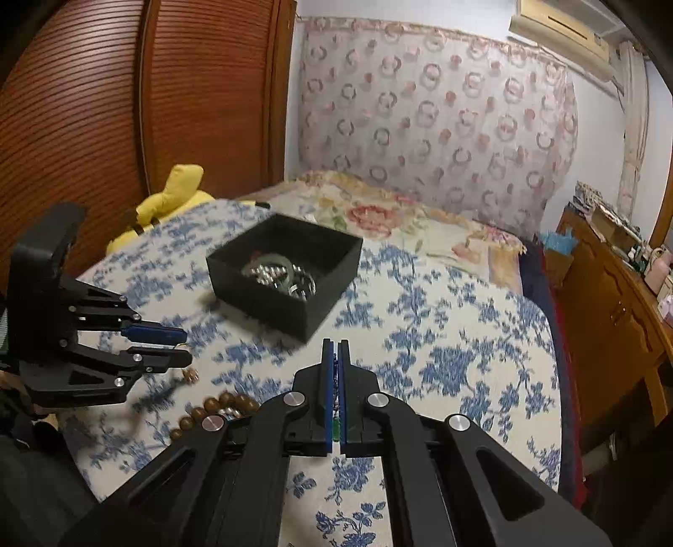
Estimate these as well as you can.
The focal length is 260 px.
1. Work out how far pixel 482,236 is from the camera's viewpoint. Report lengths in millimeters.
1122 mm
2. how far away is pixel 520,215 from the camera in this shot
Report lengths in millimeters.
1610 mm
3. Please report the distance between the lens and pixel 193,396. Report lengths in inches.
7.3 in
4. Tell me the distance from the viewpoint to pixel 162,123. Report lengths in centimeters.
64.4 cm
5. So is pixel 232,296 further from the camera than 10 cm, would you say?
yep
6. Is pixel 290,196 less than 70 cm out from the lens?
nope
